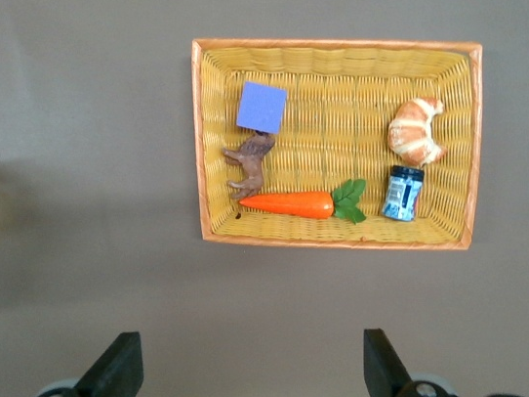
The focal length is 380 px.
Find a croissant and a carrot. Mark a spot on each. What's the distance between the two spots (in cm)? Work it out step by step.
Croissant: at (410, 140), depth ≈ 53.7 cm
Carrot: at (317, 205), depth ≈ 57.2 cm
Gap in the image plane ≈ 15.9 cm
Depth gap = 57.2 - 53.7 = 3.5 cm
Distance = √(gap in the image plane² + depth gap²) = √(15.9² + 3.5²) = 16.3 cm
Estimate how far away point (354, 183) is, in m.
0.57
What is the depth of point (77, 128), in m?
0.60
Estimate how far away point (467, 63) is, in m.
0.52
